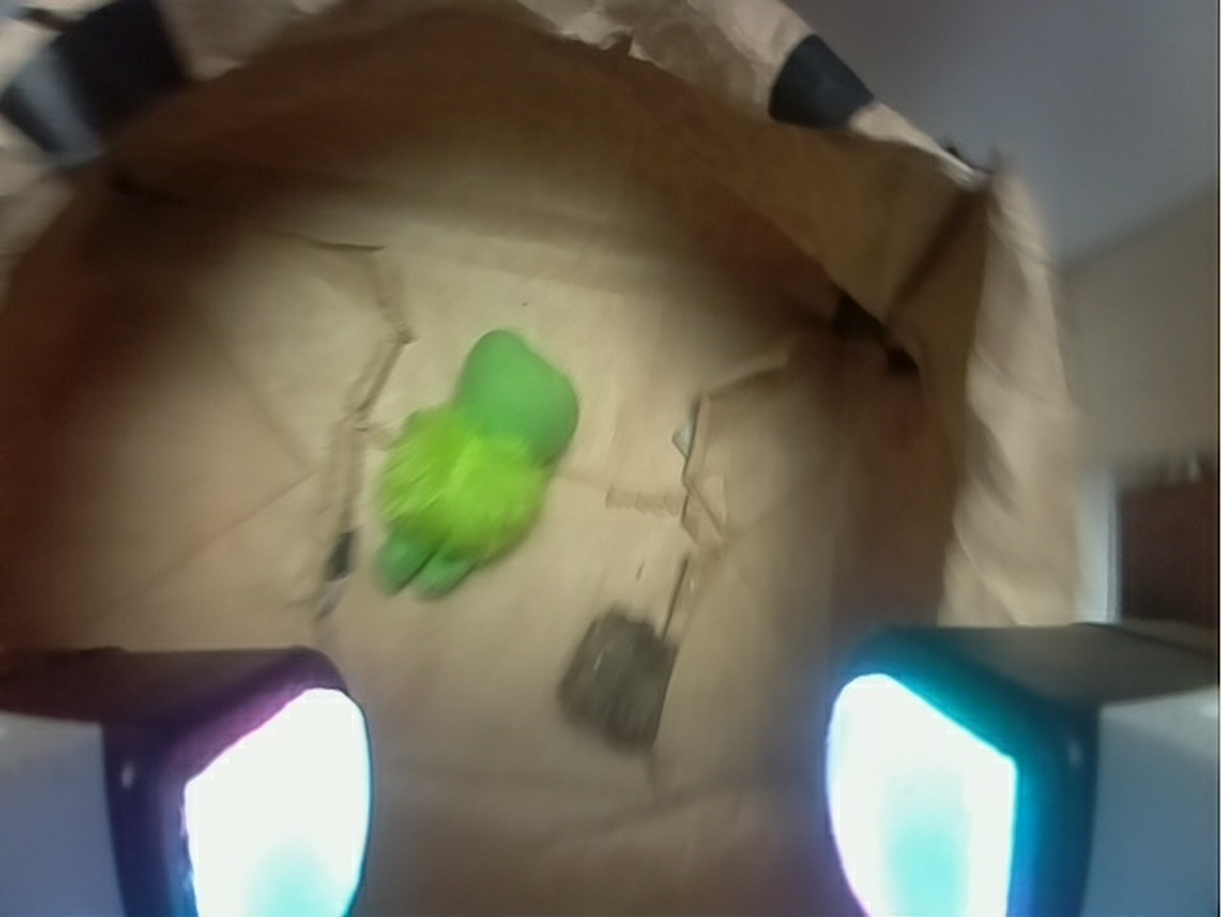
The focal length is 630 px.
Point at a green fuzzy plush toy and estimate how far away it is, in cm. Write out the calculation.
Location: (472, 459)
Edges: (411, 584), (533, 354)
Size in the image = sqrt((533 - 411)^2 + (584 - 354)^2) = 260 px
Real size ≈ 7.5 cm
Depth = focal length * real size / size in the image = 630 * 7.5 / 260 = 18.2 cm
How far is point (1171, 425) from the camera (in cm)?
17.6
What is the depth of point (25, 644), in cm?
16.7
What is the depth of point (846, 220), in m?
0.137
